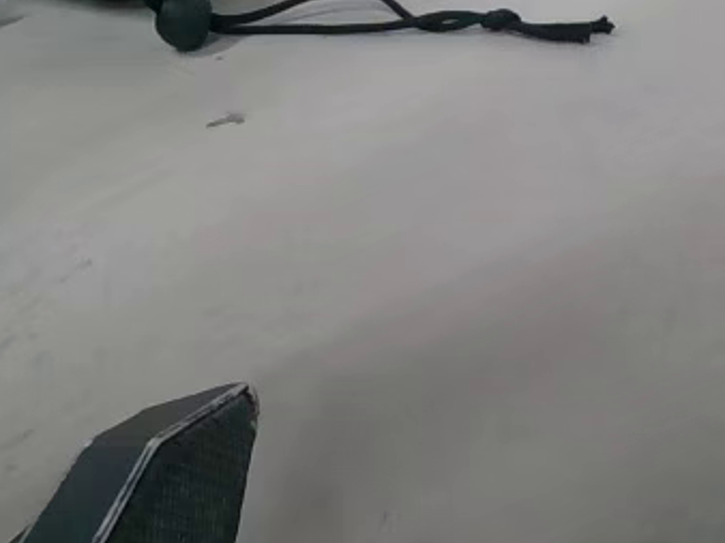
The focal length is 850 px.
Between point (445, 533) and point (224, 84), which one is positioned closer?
point (445, 533)

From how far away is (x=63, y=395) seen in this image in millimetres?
140

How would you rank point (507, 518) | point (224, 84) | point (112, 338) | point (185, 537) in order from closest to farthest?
point (185, 537), point (507, 518), point (112, 338), point (224, 84)

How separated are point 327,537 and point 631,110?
0.352 ft

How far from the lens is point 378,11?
0.231 m

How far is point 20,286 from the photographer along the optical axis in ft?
0.546

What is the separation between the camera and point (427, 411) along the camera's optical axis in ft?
0.391

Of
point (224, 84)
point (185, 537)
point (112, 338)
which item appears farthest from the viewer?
point (224, 84)

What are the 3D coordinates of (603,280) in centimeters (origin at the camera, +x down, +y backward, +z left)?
(0.1, -13.2, -3.9)

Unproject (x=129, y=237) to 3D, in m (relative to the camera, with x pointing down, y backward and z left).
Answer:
(-0.006, -0.171, 0.044)

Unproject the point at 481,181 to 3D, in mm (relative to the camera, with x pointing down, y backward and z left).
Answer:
(-17, -160, -23)

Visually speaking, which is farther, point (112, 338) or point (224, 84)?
point (224, 84)

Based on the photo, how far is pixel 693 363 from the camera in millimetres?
115

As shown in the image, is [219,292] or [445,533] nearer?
[445,533]

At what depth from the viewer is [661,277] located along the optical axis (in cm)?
13.0

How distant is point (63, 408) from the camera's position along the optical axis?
0.448ft

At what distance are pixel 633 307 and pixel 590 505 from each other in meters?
0.036

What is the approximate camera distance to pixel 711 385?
112mm

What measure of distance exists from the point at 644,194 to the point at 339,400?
66mm

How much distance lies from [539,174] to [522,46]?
5.6 cm

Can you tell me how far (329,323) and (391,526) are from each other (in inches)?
1.60

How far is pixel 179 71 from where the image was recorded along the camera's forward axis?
0.748ft

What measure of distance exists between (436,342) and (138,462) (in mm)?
64
